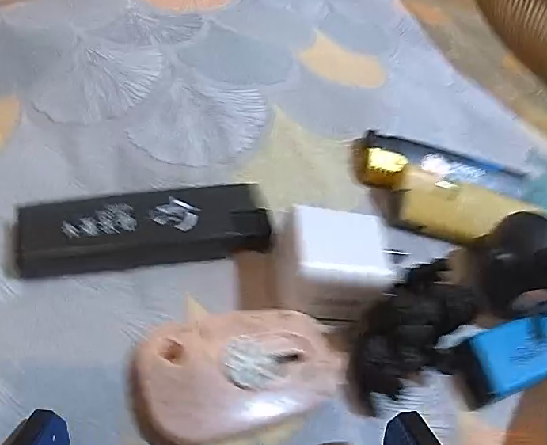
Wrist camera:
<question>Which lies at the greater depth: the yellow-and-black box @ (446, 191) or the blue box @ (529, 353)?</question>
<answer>The farther one is the yellow-and-black box.</answer>
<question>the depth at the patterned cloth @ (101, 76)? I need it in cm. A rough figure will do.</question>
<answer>18 cm from the camera.</answer>
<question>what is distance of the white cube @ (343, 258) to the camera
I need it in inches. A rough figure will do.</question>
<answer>Estimated at 5 in.</answer>
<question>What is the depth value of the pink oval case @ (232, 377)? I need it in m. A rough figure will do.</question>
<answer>I'd estimate 0.12 m.</answer>
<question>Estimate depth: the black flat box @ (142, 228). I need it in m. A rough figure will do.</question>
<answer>The camera is 0.14 m from the black flat box @ (142, 228).</answer>
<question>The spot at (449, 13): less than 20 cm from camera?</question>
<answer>No</answer>
